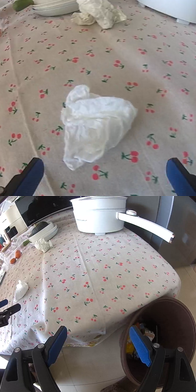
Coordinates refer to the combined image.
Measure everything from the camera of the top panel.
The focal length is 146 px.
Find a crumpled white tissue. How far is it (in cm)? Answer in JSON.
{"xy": [96, 126], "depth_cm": 12.3}
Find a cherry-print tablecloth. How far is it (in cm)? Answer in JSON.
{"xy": [158, 111], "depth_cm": 16.2}
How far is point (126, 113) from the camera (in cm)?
12.4
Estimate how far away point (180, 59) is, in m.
0.20
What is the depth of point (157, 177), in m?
0.13
